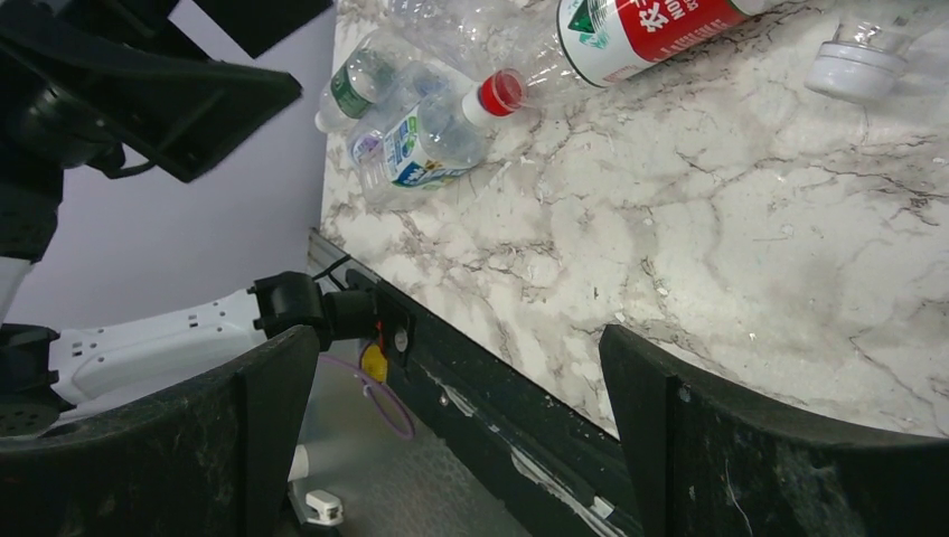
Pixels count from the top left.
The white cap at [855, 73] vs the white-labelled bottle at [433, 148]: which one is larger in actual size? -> The white-labelled bottle
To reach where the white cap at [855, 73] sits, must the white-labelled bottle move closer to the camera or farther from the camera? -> Closer
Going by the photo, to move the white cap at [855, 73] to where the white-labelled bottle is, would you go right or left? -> Left
